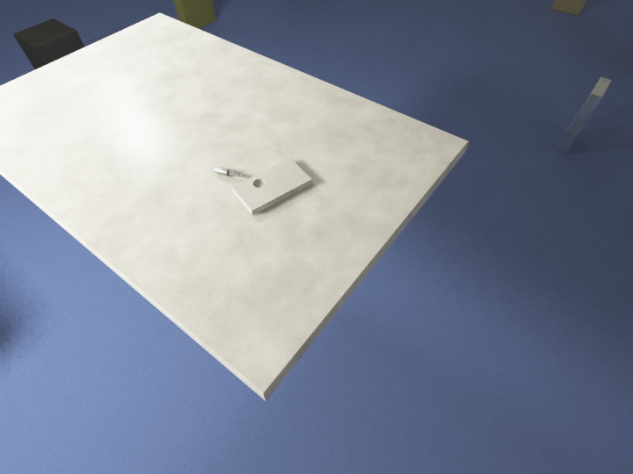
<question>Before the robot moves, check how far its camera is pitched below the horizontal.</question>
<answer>Approximately 53°</answer>
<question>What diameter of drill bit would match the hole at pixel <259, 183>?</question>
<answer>Approximately 21 millimetres</answer>
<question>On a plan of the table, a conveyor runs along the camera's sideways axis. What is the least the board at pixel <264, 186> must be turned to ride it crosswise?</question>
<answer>Approximately 54°</answer>
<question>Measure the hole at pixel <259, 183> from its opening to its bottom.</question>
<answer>Approximately 6 millimetres</answer>
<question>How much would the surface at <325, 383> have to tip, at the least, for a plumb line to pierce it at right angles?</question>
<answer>Approximately 0°</answer>
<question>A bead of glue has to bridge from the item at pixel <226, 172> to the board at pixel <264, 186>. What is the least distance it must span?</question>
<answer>Approximately 12 millimetres</answer>
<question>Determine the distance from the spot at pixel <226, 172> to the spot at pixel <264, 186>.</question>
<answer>Approximately 76 millimetres</answer>
